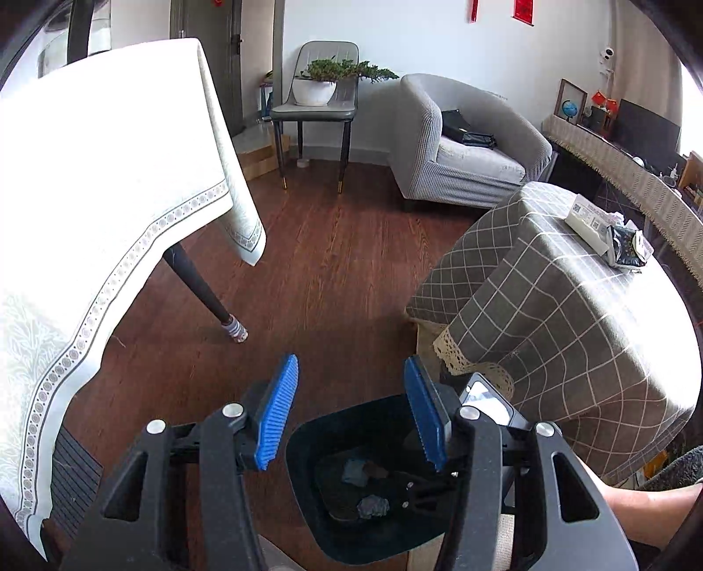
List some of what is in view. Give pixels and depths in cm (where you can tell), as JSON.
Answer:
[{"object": "white box", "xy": [587, 220]}, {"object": "paper ball", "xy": [374, 505], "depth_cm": 42.7}, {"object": "dark snack bag", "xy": [626, 248]}, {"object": "white-clothed table", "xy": [110, 176]}, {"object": "checked tablecloth", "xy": [571, 316], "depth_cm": 20.2}, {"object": "grey armchair", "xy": [462, 149], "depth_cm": 96.1}]

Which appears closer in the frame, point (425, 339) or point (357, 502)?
point (357, 502)

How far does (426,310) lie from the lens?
0.638 metres

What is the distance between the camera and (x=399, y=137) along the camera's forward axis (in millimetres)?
1095

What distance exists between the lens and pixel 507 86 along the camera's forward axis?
107.8 cm

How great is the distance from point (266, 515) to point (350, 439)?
276 millimetres

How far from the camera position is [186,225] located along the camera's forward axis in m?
0.321

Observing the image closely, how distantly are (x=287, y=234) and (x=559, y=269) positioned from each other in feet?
3.243

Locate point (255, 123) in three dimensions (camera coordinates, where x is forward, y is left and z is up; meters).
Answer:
(2.440, 1.038, 1.857)

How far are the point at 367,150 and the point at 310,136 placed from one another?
374mm

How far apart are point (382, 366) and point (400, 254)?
18.84 inches

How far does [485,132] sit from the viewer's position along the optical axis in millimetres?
1090

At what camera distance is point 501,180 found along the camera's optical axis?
1.011m

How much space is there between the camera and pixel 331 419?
35.1cm

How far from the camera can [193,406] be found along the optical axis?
0.570m

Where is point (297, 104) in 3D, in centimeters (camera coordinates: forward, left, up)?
(111.2, 26.1, 94.1)

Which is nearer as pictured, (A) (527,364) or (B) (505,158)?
(A) (527,364)

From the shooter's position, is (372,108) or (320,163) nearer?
(372,108)
